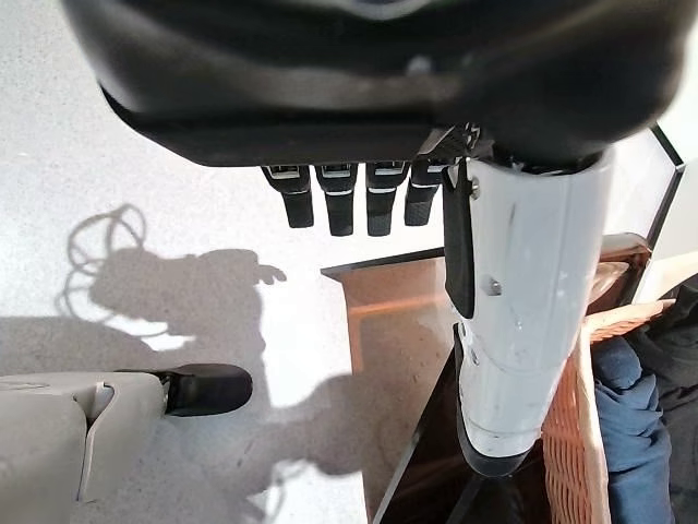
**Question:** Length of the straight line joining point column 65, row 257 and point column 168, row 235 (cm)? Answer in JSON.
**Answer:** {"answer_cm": 12.1}

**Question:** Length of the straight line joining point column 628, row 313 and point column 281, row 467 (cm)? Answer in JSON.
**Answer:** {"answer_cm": 46.0}

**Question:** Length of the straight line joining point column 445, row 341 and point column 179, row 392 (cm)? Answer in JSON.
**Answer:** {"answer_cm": 43.5}

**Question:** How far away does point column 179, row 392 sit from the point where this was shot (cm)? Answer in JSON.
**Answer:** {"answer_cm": 42.5}

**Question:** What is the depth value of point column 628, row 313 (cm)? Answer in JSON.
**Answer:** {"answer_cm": 29.2}

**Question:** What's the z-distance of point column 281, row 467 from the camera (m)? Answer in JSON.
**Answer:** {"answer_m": 0.495}

